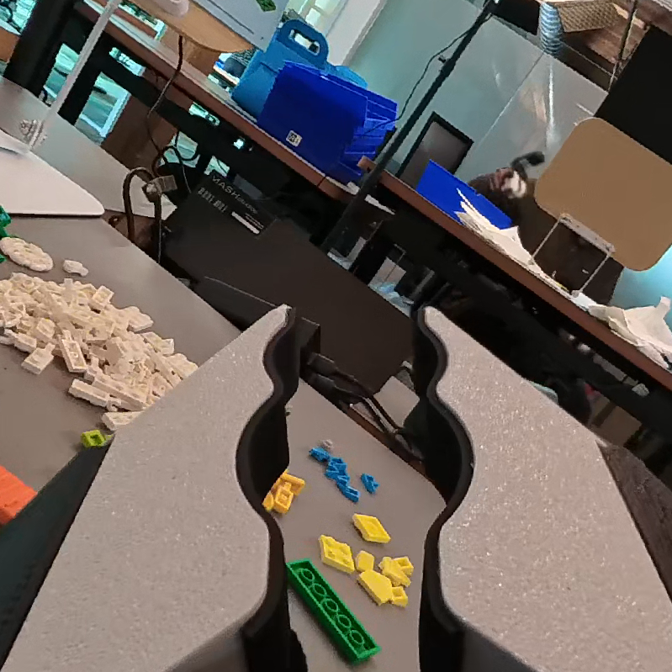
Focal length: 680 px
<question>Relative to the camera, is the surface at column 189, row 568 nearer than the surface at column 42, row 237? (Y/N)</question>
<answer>Y</answer>
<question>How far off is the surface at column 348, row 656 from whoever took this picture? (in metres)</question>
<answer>0.250m</answer>
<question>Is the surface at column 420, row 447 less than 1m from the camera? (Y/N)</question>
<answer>Y</answer>
